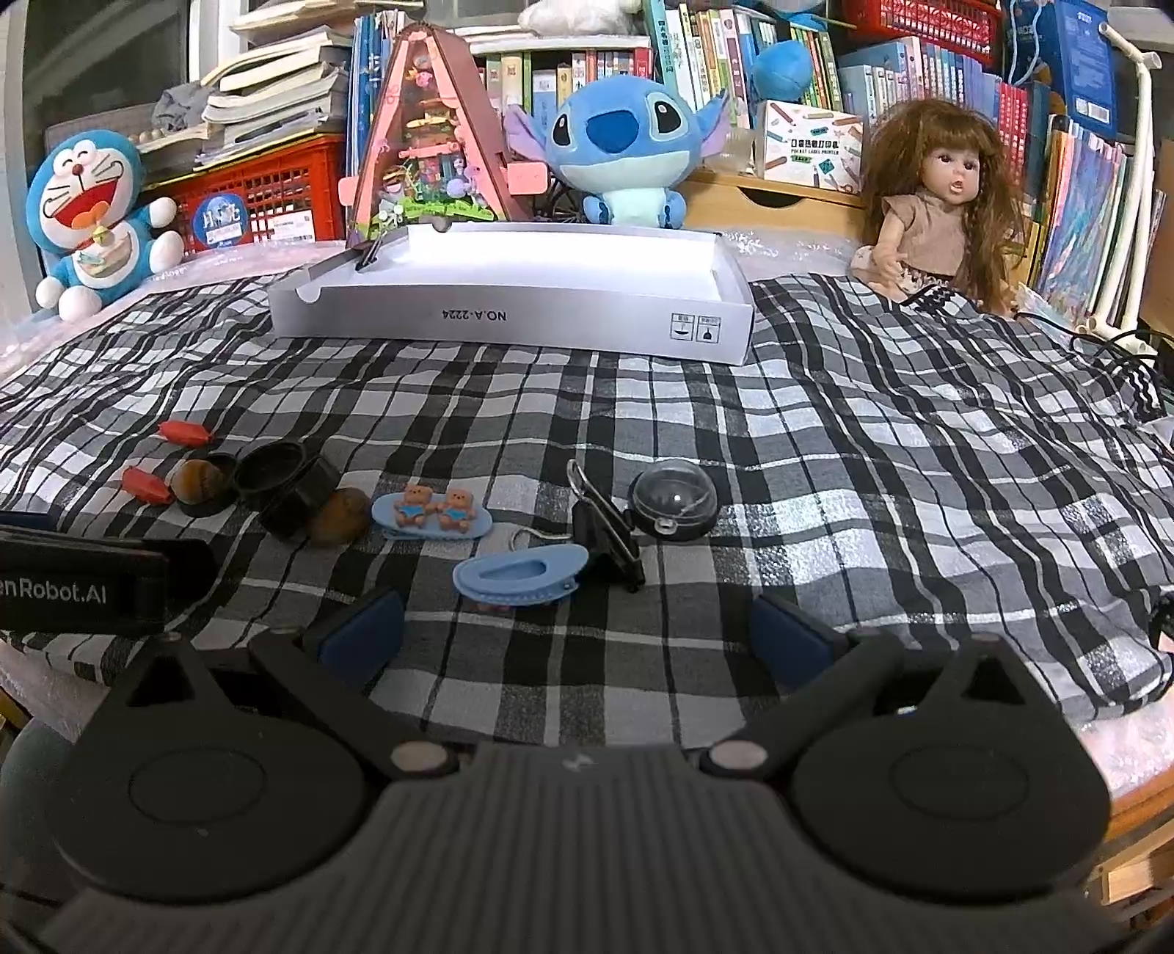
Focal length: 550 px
Q1. Someone ordered these by distance from the lens, farthest first: the blue clip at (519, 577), then the pink triangular toy house. Is that correct or wrong?
A1. wrong

Q2. Does the pink triangular toy house fail to be nearer the lens than the blue clip?
A2. yes

Q3. If a sheet were pulled sideways across the picture so it covered the pink triangular toy house before the doll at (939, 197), which side would it come from, left or right?
A3. left

Q4. In Hebrew reading order, which of the doll or the blue clip would be read first?
A4. the doll

